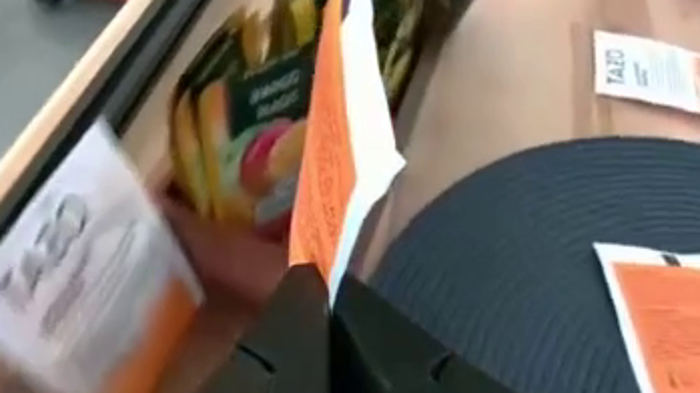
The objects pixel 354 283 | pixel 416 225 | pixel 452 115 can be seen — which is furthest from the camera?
pixel 452 115

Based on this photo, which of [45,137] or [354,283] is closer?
[354,283]

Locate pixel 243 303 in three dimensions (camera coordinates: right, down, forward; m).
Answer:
(-0.040, 0.040, 0.237)

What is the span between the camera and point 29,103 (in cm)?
137.1

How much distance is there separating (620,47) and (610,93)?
50 millimetres

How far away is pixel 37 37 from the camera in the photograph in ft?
4.978

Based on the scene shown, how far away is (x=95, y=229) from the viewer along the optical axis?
17.9cm

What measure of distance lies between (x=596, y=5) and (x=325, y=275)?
41.4 cm

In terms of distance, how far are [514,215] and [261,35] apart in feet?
0.479

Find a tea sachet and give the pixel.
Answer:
(331, 119)

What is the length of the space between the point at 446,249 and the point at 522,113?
0.114m

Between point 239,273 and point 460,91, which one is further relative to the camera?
point 460,91

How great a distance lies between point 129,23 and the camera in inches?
12.44

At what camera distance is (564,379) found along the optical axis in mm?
256

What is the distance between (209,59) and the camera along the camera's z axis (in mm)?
216

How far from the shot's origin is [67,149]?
0.834 feet

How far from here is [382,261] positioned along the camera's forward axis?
27.3cm

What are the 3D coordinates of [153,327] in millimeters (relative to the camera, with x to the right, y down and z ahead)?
(-64, 43, 205)
